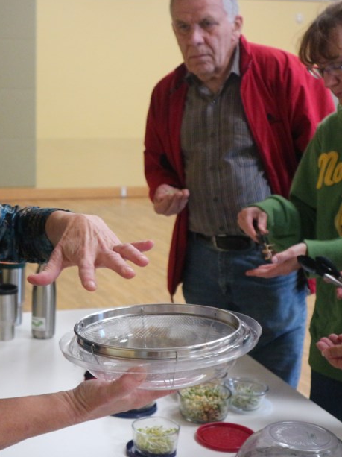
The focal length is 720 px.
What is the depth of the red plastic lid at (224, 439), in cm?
159.4
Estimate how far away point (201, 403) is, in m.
1.672
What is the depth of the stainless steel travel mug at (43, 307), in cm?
235.0
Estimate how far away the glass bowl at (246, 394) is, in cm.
173.6
